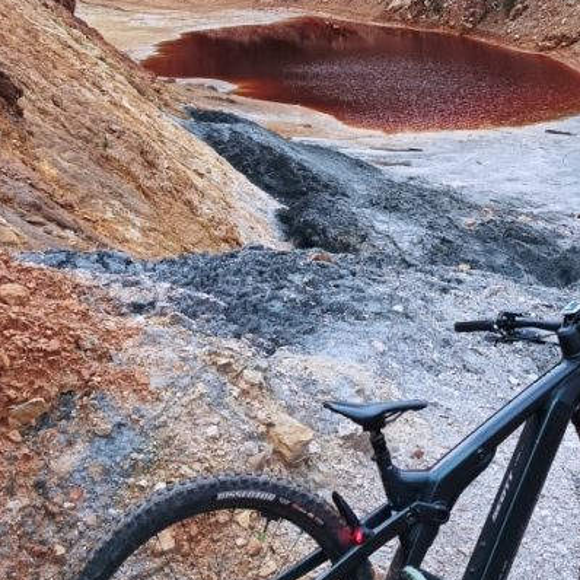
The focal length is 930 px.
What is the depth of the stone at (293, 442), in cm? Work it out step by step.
Endpoints: (287, 414), (287, 464)
Actual size: about 16.5 cm
Size in the image = 464 - 414 = 50 px
Distance from the camera = focal length * actual size / size in the image = 930 * 16.5 / 50 = 306.9 cm
